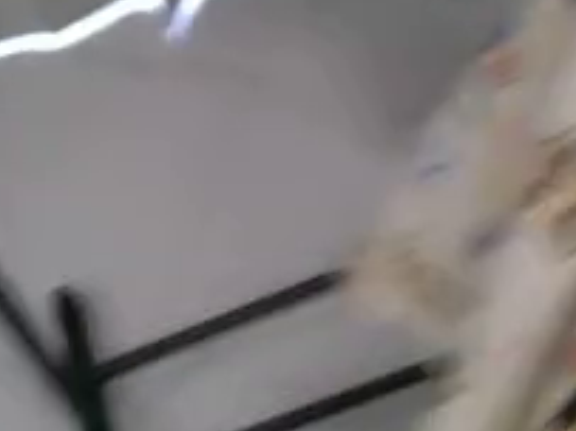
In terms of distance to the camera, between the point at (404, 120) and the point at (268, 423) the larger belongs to the point at (404, 120).
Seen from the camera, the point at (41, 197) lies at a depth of 1.25 m.
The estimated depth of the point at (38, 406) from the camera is 1.04 m.
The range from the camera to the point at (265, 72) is 1.35 m.
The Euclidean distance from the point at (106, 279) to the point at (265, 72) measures 0.40 m.
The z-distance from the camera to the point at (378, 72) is 1.32 m.
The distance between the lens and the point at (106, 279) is 1.15 m.
